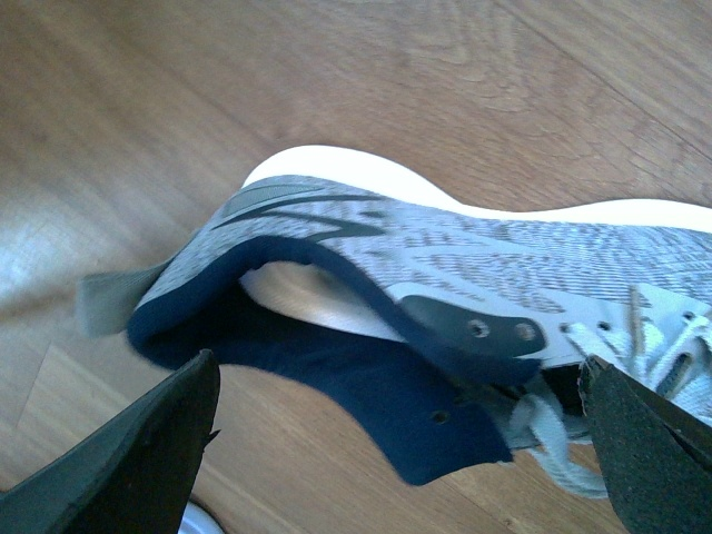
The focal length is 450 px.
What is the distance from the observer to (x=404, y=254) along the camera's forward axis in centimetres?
13.2

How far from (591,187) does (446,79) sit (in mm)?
80

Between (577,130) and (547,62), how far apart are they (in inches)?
1.25

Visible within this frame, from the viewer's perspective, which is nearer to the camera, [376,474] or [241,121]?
[241,121]

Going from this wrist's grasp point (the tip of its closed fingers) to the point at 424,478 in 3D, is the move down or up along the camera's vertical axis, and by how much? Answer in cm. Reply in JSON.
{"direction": "down", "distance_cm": 3.5}

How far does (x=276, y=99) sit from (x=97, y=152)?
111 millimetres

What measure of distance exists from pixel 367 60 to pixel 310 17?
3.3 centimetres

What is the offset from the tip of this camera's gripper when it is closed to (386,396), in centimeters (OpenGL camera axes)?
(0.0, -1.6, -3.3)

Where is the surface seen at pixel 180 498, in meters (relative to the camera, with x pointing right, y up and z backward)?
(-0.033, -0.043, -0.083)

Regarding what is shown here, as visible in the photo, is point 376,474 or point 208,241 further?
point 376,474

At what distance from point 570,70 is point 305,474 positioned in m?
0.269

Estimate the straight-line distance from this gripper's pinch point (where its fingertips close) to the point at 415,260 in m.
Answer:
0.039

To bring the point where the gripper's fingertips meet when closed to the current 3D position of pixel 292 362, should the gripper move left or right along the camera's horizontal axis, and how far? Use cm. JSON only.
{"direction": "left", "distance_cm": 3.1}

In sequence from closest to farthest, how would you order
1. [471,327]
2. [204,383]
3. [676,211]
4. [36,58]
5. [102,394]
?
[204,383] → [471,327] → [676,211] → [36,58] → [102,394]

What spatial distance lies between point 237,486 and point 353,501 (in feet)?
0.271

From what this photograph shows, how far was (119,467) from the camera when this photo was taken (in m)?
0.064

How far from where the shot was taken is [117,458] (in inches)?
2.58

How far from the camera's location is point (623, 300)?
0.442 feet

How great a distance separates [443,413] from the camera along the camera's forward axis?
126 mm

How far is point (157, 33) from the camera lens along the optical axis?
218mm

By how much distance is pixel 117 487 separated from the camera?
0.064 m

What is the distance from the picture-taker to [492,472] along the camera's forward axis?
254 millimetres

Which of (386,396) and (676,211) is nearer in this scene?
(386,396)

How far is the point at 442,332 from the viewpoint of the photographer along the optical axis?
0.114 m

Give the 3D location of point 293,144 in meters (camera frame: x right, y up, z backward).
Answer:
(-0.031, 0.063, -0.218)

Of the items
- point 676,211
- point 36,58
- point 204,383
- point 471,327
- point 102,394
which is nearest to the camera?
point 204,383

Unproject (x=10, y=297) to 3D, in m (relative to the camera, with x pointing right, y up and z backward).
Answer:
(-0.235, -0.017, -0.299)
